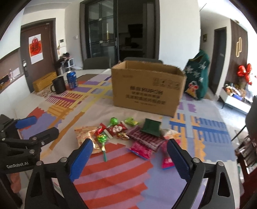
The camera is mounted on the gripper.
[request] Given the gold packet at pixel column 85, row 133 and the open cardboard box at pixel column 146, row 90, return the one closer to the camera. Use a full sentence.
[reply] Comparing the gold packet at pixel column 85, row 133 and the open cardboard box at pixel column 146, row 90, the smaller distance from the camera belongs to the gold packet.
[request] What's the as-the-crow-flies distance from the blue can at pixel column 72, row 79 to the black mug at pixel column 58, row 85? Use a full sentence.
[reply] Measured point to point, the blue can at pixel column 72, row 79 and the black mug at pixel column 58, row 85 are 9.8 cm apart.
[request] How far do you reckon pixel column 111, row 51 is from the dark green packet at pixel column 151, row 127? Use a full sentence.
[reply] Going straight from pixel column 111, row 51 to the dark green packet at pixel column 151, row 127 covers 178.2 cm.
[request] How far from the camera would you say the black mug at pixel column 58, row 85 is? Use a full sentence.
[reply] The camera sees the black mug at pixel column 58, row 85 at a depth of 47.8 cm.
